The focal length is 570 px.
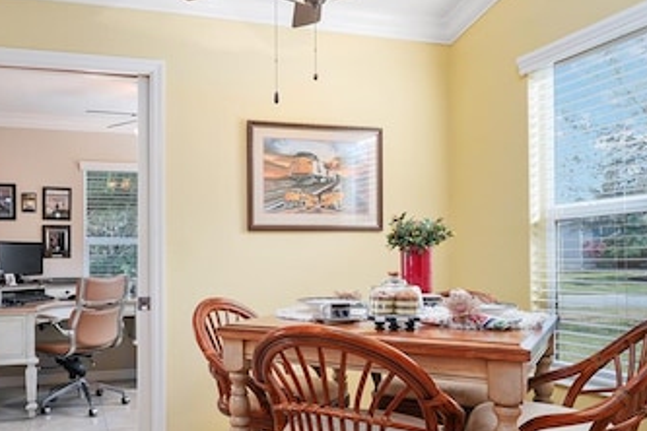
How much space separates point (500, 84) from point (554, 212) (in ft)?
2.43

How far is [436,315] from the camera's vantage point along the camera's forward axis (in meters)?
1.90

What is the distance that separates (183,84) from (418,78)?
1.39 meters

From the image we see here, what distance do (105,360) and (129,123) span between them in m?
2.30

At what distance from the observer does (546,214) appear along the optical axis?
3.01m

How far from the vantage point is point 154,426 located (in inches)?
104

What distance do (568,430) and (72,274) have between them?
4.77 m

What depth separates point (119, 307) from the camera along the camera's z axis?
167 inches

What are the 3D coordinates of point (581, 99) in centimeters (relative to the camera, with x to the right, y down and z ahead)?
(112, -50, 286)

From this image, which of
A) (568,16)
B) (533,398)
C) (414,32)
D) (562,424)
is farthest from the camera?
(414,32)

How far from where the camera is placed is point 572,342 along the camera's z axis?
113 inches

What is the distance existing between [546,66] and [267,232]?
1532mm

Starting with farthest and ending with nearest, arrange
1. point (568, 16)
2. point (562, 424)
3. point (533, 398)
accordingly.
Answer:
point (568, 16), point (533, 398), point (562, 424)

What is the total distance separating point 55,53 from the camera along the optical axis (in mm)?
2587

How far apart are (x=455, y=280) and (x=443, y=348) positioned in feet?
6.68

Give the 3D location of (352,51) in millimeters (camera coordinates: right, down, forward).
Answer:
(129, -891, 3306)

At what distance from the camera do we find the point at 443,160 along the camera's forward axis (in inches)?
139

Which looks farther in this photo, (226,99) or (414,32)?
(414,32)

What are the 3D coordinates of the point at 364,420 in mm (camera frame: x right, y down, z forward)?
(97, 525, 1456)

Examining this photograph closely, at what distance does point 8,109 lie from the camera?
4.92 m

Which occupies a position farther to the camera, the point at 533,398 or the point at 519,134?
the point at 519,134

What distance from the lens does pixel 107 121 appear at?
17.6 feet
